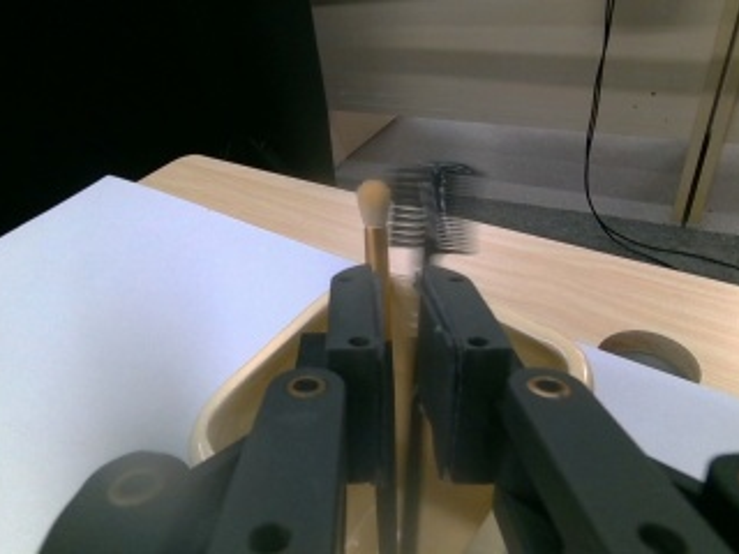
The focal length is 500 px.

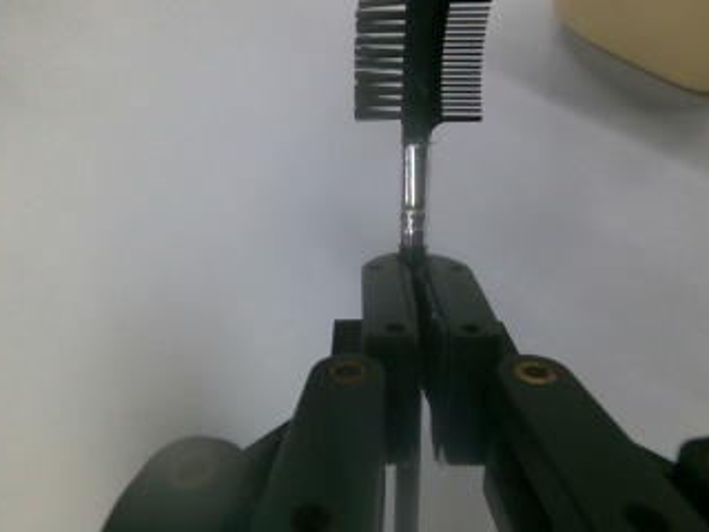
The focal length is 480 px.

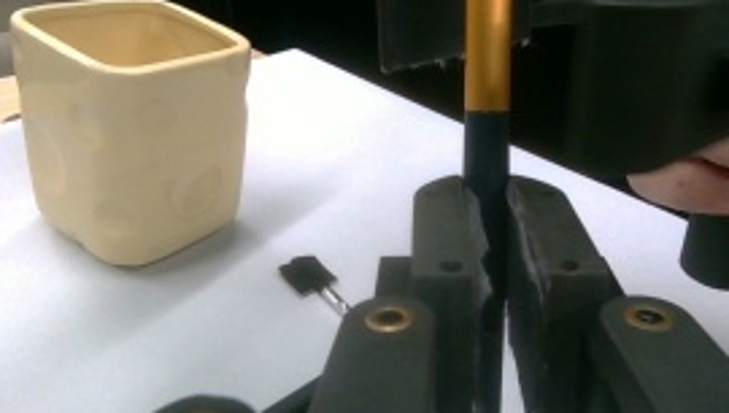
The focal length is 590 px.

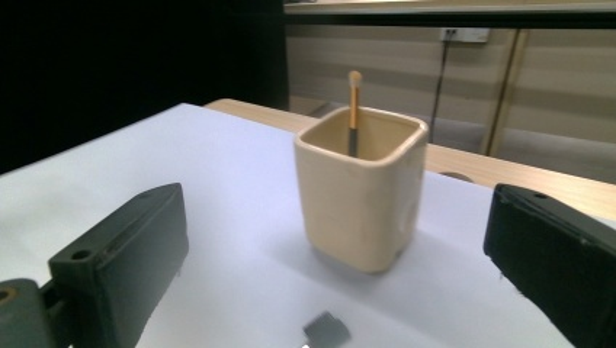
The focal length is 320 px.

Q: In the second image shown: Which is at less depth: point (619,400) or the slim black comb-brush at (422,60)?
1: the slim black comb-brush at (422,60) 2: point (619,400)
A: 1
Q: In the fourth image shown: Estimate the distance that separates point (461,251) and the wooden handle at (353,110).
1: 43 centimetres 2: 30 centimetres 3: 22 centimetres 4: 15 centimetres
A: 4
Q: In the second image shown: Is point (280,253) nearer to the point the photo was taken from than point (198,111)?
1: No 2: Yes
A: 2
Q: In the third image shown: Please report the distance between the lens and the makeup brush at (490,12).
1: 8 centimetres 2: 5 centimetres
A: 1
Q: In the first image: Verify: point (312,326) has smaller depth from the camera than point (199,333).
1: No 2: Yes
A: 2
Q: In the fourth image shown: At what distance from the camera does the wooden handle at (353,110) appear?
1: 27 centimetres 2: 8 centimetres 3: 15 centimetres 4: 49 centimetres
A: 1
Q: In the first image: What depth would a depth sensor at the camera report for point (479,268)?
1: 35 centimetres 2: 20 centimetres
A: 1
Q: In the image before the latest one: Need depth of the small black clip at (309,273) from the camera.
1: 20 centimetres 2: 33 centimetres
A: 2
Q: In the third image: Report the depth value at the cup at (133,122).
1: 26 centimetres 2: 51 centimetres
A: 1
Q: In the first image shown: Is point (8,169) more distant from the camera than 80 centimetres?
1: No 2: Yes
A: 2
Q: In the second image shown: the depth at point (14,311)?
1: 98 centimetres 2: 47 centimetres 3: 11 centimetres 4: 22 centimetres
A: 4
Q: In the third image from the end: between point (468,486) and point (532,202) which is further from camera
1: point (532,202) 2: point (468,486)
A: 1
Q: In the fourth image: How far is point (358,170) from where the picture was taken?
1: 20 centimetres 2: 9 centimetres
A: 1
